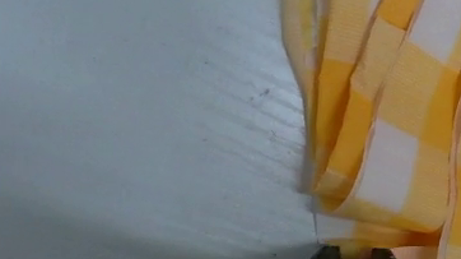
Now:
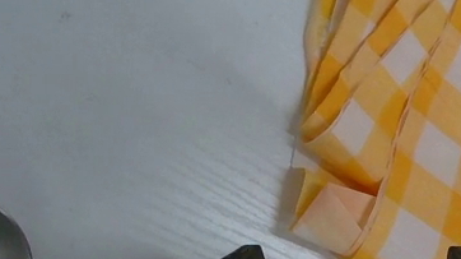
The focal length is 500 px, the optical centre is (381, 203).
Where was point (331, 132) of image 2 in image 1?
moved
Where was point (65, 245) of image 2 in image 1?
out of view
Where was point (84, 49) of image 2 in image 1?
out of view
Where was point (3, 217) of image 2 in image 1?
out of view
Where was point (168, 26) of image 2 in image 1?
out of view
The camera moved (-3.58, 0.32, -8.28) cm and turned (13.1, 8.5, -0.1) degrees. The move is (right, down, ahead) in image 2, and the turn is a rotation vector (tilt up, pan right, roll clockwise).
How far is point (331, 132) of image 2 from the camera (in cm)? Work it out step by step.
Same point in image 1: it moved, so can't triangulate
Depth ≈ 20.0 cm
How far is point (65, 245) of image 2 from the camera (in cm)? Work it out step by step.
Same point in image 1: out of view, so can't triangulate
Depth ≈ 16.2 cm
